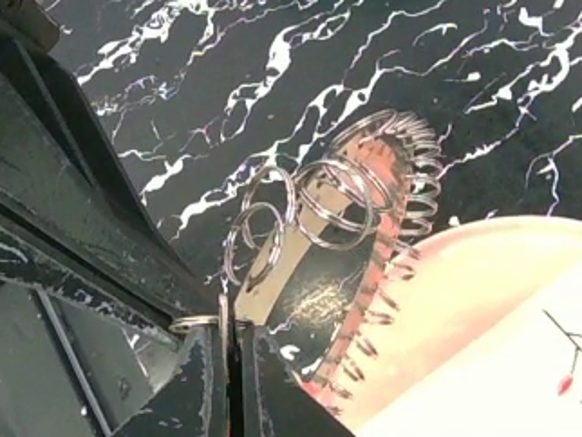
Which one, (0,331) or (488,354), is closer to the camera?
(488,354)

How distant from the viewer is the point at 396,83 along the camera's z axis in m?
0.435

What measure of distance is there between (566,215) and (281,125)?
0.173m

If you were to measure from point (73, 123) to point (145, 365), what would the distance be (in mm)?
267

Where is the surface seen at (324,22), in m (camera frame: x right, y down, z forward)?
(0.021, -0.126, 0.462)

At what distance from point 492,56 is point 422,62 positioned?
4.0cm

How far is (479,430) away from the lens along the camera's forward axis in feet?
1.156

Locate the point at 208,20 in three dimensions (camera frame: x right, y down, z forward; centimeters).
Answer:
(-5.7, -13.4, 48.4)

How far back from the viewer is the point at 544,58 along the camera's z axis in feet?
1.375

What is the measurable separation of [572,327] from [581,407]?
0.039 m

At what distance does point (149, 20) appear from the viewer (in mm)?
496

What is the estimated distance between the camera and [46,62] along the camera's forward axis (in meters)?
0.170

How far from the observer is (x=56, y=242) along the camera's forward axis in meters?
0.140

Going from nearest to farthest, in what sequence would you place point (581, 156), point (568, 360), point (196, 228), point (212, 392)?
point (212, 392) → point (568, 360) → point (581, 156) → point (196, 228)

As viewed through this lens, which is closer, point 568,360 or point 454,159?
point 568,360

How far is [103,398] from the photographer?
41.4 centimetres

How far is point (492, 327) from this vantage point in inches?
14.46
